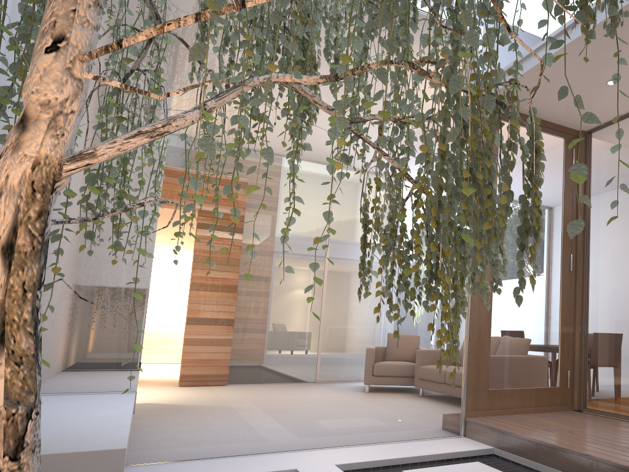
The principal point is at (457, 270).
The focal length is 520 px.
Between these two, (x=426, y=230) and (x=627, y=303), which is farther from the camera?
(x=627, y=303)

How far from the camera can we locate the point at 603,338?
424cm

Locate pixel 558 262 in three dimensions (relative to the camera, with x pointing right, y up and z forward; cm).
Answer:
(84, 7, 442)

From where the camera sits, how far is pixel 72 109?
0.83m

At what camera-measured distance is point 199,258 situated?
300 centimetres

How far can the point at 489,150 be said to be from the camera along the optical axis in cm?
108

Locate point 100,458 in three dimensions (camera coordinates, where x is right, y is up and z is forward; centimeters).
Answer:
(-104, -55, 151)

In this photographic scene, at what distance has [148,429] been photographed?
2.81m

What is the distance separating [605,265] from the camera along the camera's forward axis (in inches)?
169

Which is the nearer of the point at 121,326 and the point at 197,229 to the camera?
the point at 121,326

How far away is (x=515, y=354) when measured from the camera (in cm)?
411

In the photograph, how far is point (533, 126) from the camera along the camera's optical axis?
1.14m

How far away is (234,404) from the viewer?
3.03 meters

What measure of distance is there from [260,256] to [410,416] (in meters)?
1.49

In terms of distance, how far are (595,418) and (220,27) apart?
3593 mm

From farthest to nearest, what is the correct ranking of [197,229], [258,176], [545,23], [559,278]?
[559,278] > [258,176] > [197,229] > [545,23]

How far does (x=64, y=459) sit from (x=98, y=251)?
5.40ft

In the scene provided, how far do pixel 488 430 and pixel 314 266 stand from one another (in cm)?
247

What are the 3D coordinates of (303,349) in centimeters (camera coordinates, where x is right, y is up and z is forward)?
(-98, -49, 326)

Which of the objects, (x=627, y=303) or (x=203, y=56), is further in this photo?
(x=627, y=303)

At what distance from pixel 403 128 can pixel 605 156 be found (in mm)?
3223

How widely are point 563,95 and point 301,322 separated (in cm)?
273

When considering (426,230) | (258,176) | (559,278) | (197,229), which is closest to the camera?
(426,230)
